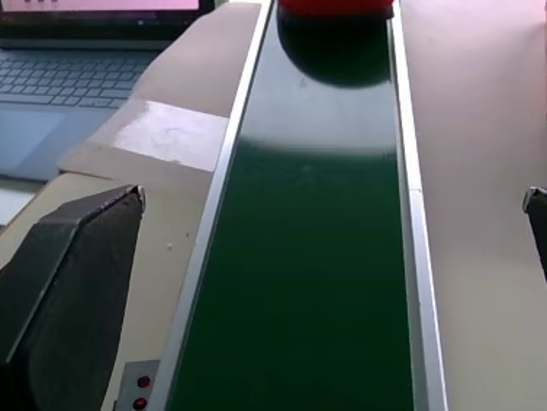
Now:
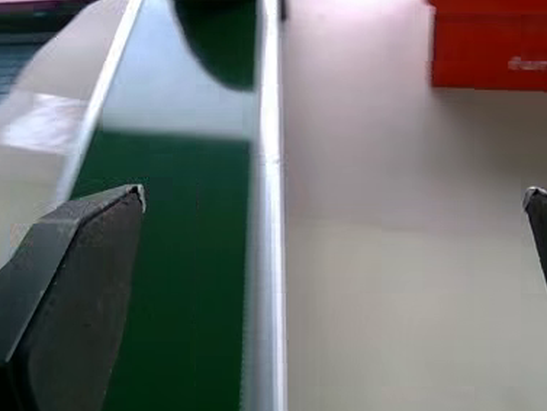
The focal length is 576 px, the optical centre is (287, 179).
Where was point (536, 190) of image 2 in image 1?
on the gripper
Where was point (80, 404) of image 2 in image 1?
on the gripper
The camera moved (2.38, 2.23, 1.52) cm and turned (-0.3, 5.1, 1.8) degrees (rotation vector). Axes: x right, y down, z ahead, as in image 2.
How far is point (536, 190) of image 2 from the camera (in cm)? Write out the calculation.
Same point in image 1: it moves with the camera, so can't triangulate
Depth by eye ≈ 10.2 cm
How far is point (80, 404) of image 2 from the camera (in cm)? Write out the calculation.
Same point in image 1: it moves with the camera, so can't triangulate
Depth by eye ≈ 7.3 cm
